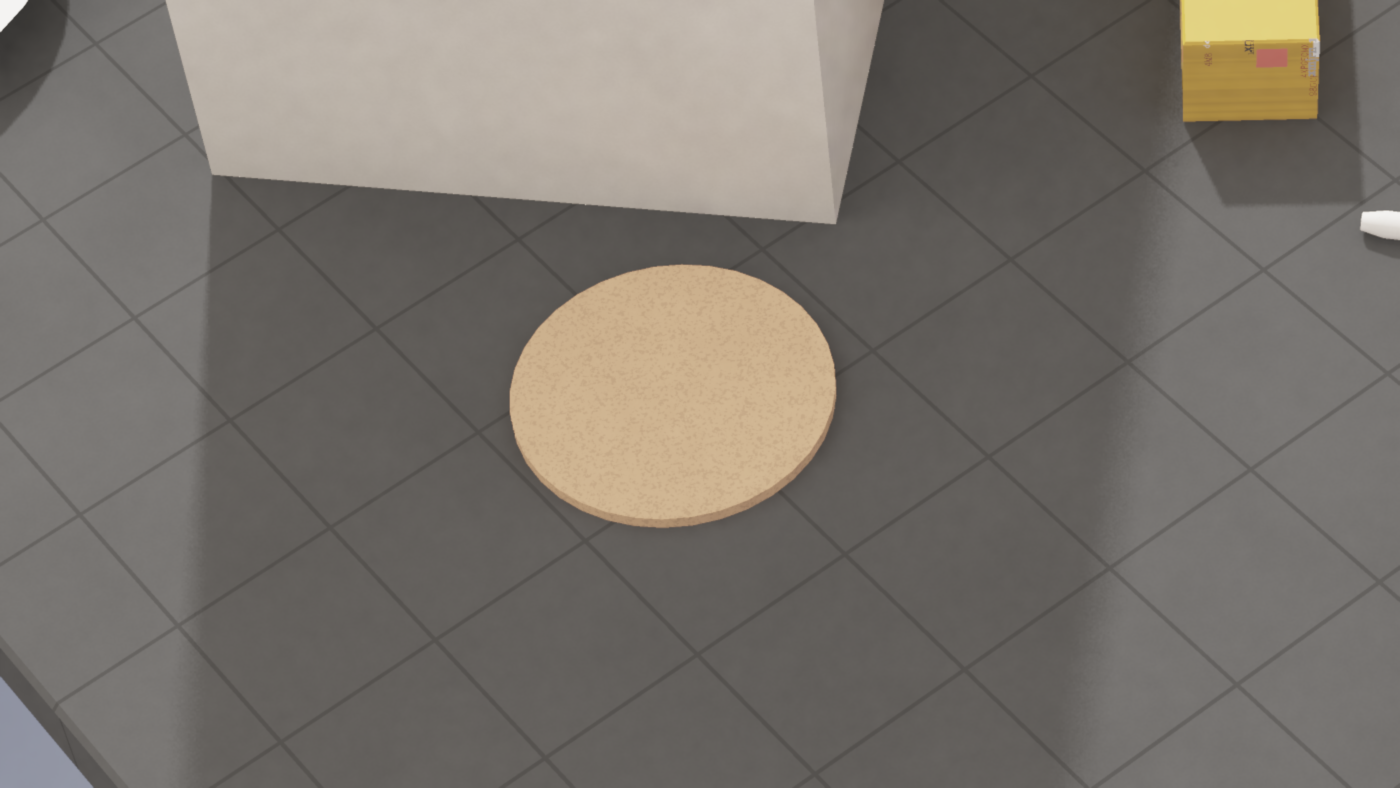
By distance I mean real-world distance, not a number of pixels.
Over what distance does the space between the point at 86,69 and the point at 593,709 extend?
0.31 meters

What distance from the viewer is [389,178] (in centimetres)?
133.1

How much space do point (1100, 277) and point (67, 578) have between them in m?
0.32

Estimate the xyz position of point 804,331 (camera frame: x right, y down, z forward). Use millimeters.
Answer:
(31, -19, 1278)

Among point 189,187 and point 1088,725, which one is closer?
point 1088,725

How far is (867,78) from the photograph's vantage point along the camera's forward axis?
1.35 metres

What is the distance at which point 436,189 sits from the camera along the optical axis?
4.368 feet

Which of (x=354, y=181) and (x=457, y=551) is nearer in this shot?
(x=457, y=551)

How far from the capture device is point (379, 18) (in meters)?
1.27

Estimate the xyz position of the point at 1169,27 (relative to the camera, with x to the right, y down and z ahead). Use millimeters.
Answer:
(149, -116, 1349)

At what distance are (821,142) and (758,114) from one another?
2.1 cm

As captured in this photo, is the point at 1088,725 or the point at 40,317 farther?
the point at 40,317

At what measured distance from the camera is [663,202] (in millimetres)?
1316

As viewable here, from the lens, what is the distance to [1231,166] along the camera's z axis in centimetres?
131.0

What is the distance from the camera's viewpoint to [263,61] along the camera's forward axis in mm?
1299

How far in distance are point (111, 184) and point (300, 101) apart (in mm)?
77

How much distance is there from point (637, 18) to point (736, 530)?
0.15 metres

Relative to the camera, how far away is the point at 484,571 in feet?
4.06

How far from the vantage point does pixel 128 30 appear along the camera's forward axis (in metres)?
1.39

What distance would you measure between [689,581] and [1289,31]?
10.00 inches

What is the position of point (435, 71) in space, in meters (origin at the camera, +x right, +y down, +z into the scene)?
(-0.080, -0.098, 1.288)
